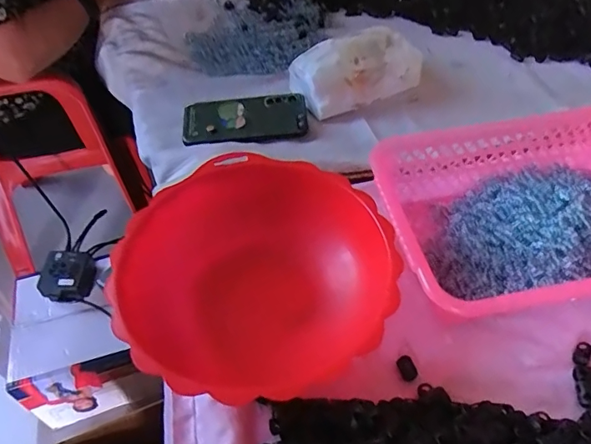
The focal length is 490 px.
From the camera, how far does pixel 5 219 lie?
3.599 feet

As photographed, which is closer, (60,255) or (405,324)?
(405,324)

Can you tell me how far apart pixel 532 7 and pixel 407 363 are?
2.117 feet

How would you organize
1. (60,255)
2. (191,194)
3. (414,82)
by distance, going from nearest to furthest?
(191,194) → (414,82) → (60,255)

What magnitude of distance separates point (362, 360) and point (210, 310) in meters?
0.163

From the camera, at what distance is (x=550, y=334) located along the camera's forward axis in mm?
448

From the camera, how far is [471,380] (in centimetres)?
42.7

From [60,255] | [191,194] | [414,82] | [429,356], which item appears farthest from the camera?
[60,255]

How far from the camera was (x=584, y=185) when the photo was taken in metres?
0.524

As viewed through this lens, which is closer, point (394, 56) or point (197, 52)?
point (394, 56)

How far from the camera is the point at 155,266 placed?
0.458 meters

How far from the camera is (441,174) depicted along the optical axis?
21.66 inches

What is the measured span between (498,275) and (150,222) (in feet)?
1.089

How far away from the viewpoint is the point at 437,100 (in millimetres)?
672

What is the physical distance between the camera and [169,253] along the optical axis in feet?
1.539

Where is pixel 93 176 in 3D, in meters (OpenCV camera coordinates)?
(-0.521, -0.117, 1.256)

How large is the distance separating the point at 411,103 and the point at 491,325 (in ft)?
1.096

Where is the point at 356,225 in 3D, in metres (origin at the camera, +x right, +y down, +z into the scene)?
(0.060, 0.004, 0.477)

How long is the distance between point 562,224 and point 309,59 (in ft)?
1.198

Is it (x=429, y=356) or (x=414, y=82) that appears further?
(x=414, y=82)

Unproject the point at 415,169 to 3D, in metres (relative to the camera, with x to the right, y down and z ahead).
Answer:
(0.132, -0.059, 0.539)

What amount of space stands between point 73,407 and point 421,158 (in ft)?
2.419

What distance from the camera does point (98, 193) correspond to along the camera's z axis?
4.265 ft
